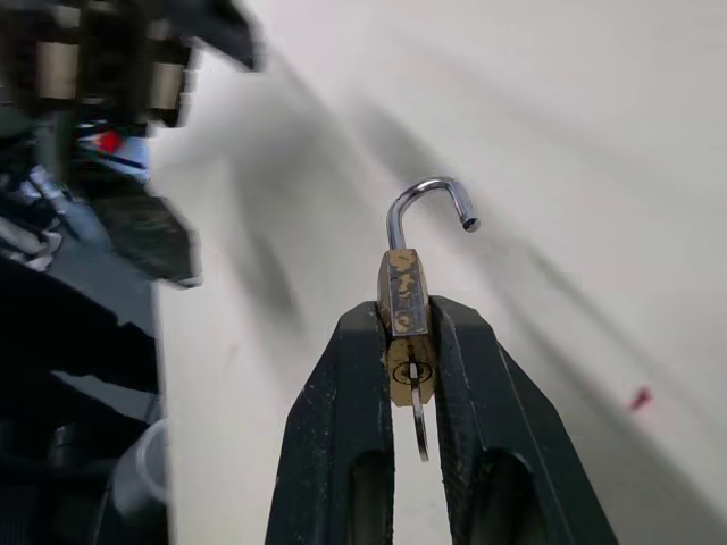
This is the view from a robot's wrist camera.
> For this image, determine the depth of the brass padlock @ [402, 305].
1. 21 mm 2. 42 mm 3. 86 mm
3
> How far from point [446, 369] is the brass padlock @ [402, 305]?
15 mm
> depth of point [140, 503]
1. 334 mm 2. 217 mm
1
